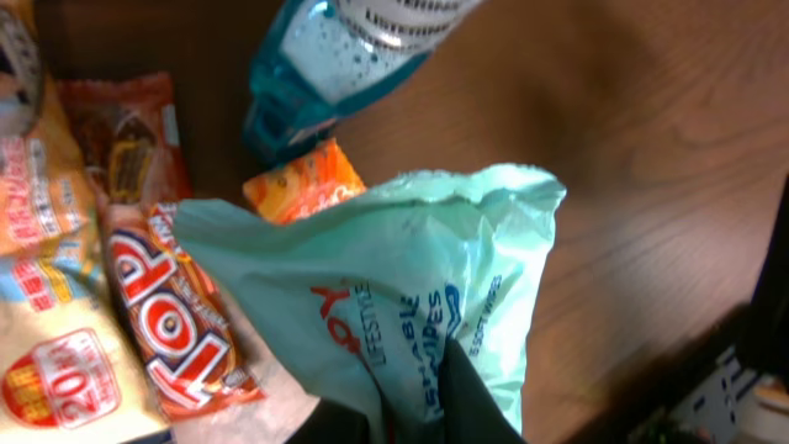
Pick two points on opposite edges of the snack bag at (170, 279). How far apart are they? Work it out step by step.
Actual size ≈ 16.3 cm
Edge pixels: (113, 84), (209, 411)
Size in pixels = √((209 - 113)² + (411 - 84)²) = 341 px
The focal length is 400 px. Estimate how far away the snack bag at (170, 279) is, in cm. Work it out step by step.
Distance = focal length · actual size / size in pixels = 400 · 16.3 / 341 = 19.1 cm
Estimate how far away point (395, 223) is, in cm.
8.3
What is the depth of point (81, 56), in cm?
19.0
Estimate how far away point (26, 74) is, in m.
0.154
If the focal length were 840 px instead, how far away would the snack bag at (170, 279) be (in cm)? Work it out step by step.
Distance = focal length · actual size / size in pixels = 840 · 16.3 / 341 = 40.2 cm
